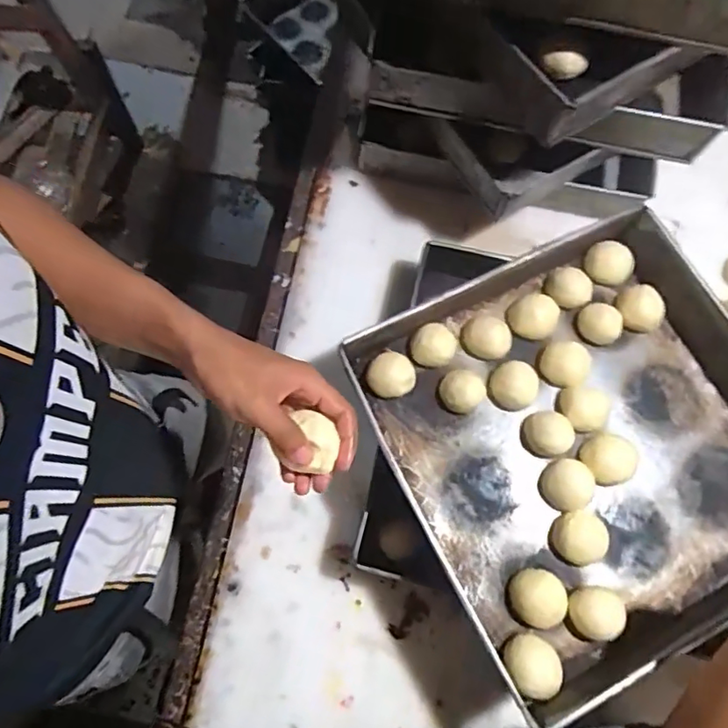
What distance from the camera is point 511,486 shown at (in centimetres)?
63.6

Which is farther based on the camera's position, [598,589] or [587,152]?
[587,152]

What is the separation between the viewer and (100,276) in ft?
1.48

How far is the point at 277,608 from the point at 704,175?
892 millimetres

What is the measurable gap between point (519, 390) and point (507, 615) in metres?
0.24

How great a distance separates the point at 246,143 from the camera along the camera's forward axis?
2135 millimetres

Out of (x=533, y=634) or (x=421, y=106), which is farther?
(x=421, y=106)

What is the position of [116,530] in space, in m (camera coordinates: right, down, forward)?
(-0.204, 0.137, 0.461)

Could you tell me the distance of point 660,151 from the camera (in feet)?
2.18

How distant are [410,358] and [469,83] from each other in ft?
1.02

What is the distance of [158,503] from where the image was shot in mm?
551

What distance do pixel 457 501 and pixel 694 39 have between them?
51.8cm

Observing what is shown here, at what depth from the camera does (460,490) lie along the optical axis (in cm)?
62.9

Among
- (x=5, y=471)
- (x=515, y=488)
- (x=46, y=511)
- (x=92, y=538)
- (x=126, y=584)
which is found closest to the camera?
(x=5, y=471)

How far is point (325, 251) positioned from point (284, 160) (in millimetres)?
1592

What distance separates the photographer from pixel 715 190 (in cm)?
88.6

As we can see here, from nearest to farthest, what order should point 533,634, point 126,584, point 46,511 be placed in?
1. point 46,511
2. point 126,584
3. point 533,634

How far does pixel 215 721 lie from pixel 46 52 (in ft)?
6.04

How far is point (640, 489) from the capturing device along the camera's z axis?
2.100 ft

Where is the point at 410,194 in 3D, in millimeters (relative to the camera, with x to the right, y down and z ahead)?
(69, -255, 840)

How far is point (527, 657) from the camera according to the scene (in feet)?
1.83

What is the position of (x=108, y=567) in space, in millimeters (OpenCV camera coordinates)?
(-210, 166, 459)

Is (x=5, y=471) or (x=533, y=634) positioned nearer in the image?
(x=5, y=471)
